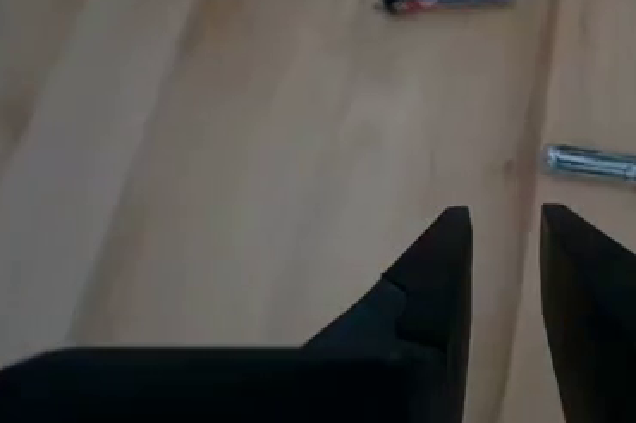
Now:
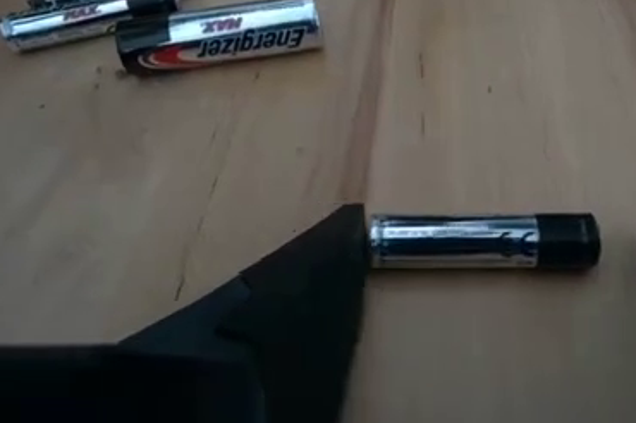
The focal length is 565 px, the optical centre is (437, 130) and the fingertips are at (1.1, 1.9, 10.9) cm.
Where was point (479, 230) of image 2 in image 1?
[612, 164]
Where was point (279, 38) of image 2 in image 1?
out of view
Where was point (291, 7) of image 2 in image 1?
out of view
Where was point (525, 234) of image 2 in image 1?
out of view
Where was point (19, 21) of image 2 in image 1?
out of view
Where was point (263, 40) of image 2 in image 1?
out of view
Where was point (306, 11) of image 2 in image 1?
out of view
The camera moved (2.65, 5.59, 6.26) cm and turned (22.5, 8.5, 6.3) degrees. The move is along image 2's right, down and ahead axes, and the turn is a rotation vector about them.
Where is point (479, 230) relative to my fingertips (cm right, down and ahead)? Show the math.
Match in image 1: (612, 164)
Lens distortion: small
Corrected for the turn = (612, 164) rotated by (-22.5, -8.5, -6.3) degrees = (551, 382)
Parallax in y = 382 - 230 = 152 px
Pixels from centre = 382 - 130 = 252 px
Depth = (focal length · move down - pixels from centre · move ahead) / parallax = (565 · 5.59 - 252 · 6.26) / 152 = (3158.35 - 1577.52) / 152 = 1580.83 / 152 = 10.4 cm
Right of the camera = (x - centre x) · depth / focal length = (479 - 437) · 10.4 / 565 = 0.8 cm
Down from the camera = (y - centre y) · depth / focal length = (230 - 130) · 10.4 / 565 = 1.8 cm
Offset = (right, down, depth) - fingertips = (0.8, 1.8, 10.4) - (1.1, 1.9, 10.9) = (-0.3, -0.1, -0.5) cm
Is that point where the fingertips would close? yes
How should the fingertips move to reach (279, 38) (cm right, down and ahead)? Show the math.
Match in image 1: out of view, so can't triangulate
Depth by eye ≈ 14.3 cm
Right of the camera = (x - centre x) · depth / focal length = (279 - 437) · 14.3 / 565 = -4.0 cm
Down from the camera = (y - centre y) · depth / focal length = (38 - 130) · 14.3 / 565 = -2.3 cm
Offset = (right, down, depth) - fingertips = (-4.0, -2.3, 14.3) - (1.1, 1.9, 10.9) = (-5.1, -4.2, 3.4) cm
Is that point where the fingertips would close? no
